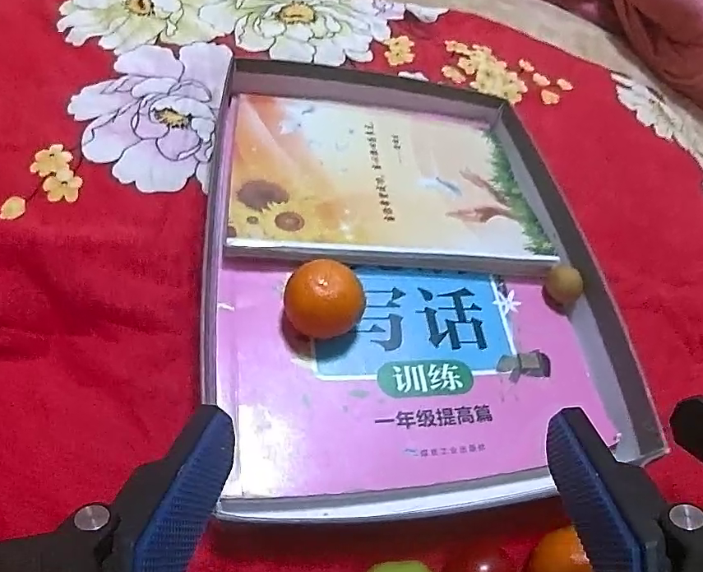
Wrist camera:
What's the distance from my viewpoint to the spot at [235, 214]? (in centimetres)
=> 27.3
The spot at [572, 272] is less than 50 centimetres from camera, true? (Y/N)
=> Y.
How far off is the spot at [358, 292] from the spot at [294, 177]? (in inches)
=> 3.8
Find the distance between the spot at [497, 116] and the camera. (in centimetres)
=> 39.7
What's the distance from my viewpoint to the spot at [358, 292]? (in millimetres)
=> 248
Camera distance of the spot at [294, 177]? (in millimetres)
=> 304
